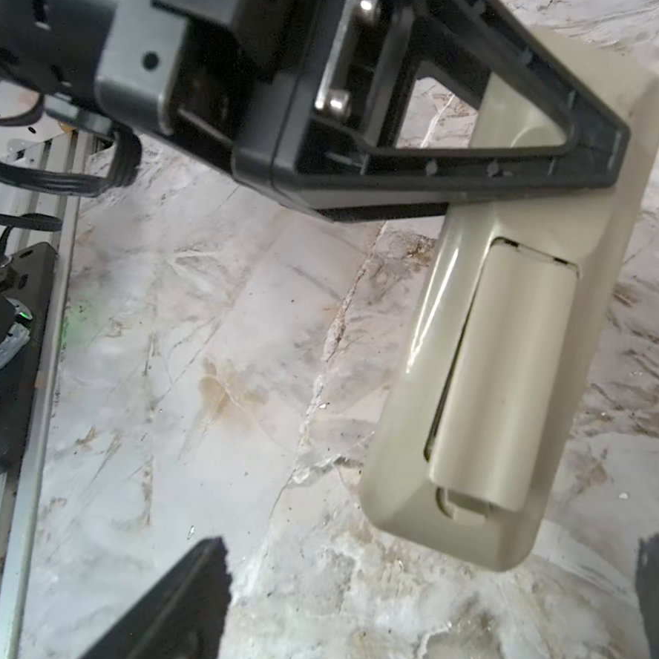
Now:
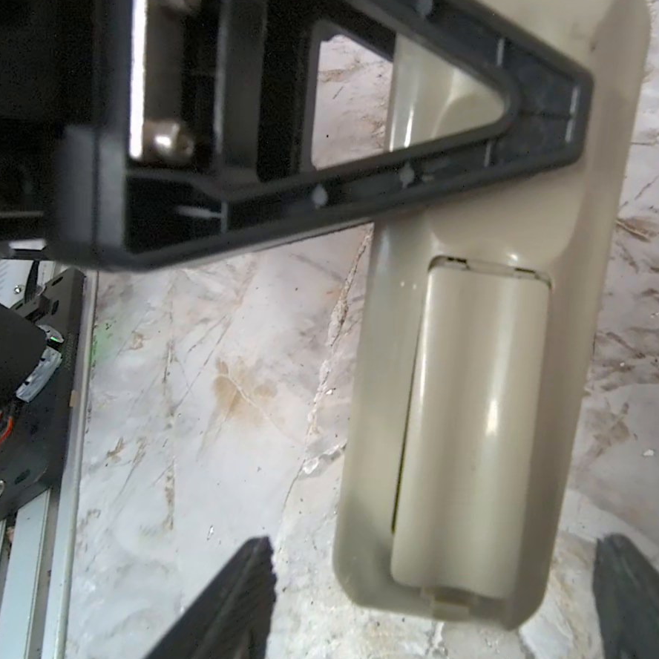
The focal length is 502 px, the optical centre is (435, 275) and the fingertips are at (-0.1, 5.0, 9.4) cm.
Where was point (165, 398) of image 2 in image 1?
[145, 391]
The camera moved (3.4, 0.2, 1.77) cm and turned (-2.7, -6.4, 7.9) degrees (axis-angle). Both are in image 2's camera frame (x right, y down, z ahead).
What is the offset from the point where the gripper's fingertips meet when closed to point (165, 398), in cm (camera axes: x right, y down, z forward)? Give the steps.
In image 1: (145, 391)
Lens distortion: small
Corrected for the turn = (145, 391) rotated by (2.7, 6.4, -7.9) degrees = (234, 393)
Parallax in x = 234 - 165 = 69 px
Pixels from centre = 234 - 435 = -201 px
Depth = (focal length * move right - pixels from centre * move ahead) / parallax = (502 * 3.4 - (-201) * 1.77) / 69 = (1706.8 - (-355.77)) / 69 = 2062.57 / 69 = 29.9 cm
Right of the camera ~ -16.1 cm
Down from the camera ~ 6.9 cm
Offset = (right, down, depth) - fingertips = (-16.1, 6.9, 29.9) - (-0.1, 5.0, 9.4) = (-16.0, 1.9, 20.5) cm
Between the fingers? no
